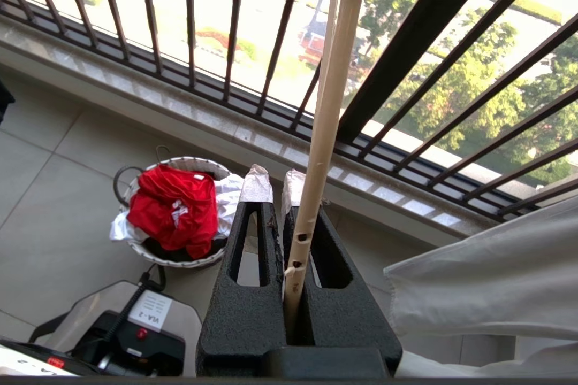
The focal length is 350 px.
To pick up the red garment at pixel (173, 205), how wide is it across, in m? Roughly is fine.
0.26
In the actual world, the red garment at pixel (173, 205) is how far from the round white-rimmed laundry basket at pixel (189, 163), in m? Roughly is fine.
0.19
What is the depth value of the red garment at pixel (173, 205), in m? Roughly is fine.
1.01
